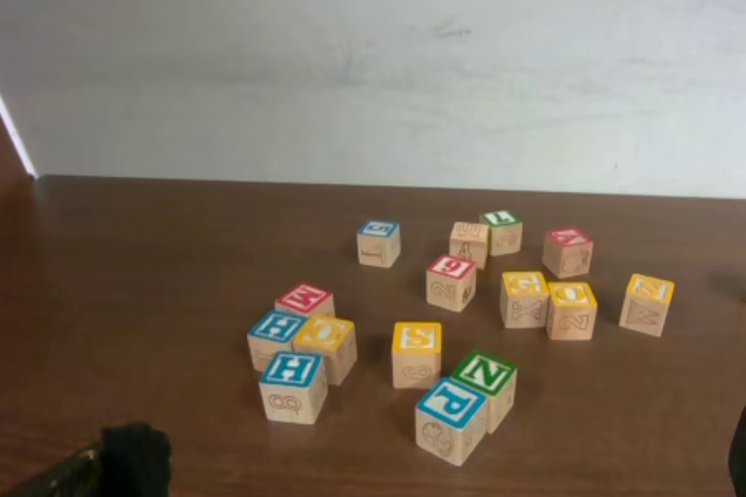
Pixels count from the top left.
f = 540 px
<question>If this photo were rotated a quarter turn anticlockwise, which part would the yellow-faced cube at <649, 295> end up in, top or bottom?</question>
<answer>top</answer>
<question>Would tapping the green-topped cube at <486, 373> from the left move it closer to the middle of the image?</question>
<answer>no</answer>
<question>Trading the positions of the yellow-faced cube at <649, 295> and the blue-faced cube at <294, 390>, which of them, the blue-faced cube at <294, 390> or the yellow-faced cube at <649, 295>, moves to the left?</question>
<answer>the yellow-faced cube</answer>
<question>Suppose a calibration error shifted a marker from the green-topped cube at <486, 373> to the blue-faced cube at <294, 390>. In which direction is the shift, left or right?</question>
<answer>left</answer>
